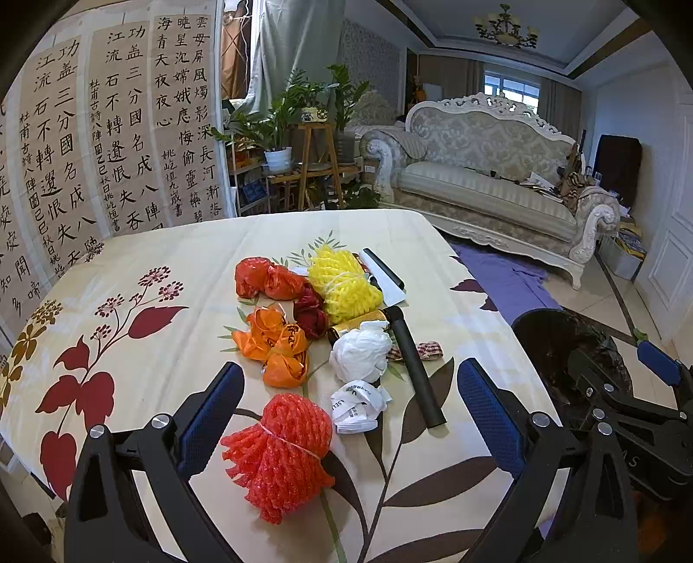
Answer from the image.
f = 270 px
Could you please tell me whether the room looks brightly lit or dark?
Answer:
Brightly lit
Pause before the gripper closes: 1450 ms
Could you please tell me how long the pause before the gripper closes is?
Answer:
1450 ms
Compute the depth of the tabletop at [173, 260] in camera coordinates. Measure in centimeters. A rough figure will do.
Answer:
Depth: 35 cm.
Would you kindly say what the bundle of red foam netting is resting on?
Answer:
The table with the floral cover
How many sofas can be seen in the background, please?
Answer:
One
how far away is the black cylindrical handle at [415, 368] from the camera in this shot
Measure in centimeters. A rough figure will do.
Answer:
I'd estimate 20 cm.
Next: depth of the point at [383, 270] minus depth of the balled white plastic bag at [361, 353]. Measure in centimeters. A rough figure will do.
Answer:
Approximately 13 cm.
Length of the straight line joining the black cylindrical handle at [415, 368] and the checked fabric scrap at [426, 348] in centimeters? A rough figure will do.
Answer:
Looks like 3 cm.
